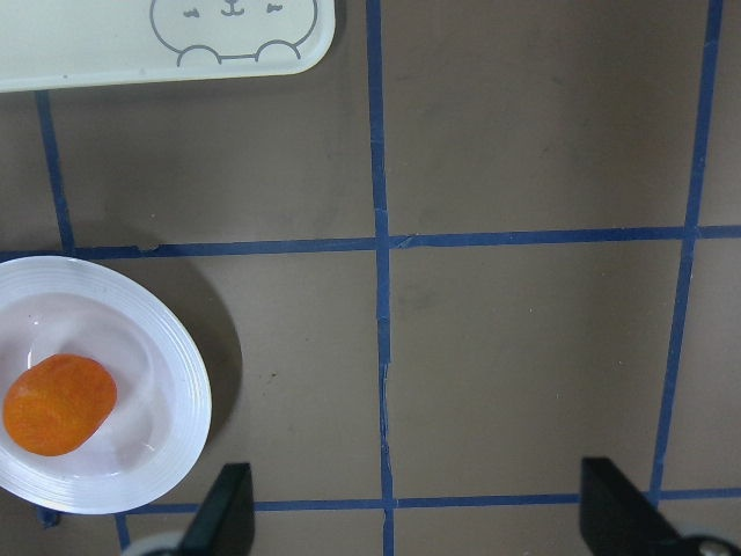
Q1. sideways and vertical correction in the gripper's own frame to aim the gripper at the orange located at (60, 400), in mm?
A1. It's 237 millimetres left and 50 millimetres down in the gripper's frame.

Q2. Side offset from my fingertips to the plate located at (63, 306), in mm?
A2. About 253 millimetres left, I think.

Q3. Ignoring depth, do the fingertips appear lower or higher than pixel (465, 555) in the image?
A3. The fingertips are higher in the image.

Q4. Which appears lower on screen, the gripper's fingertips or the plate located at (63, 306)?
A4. The gripper's fingertips are lower in the picture.

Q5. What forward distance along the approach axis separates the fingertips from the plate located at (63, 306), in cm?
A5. 25.7 centimetres from the fingertips.

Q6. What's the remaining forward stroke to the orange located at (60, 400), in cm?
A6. 22.0 centimetres ahead.

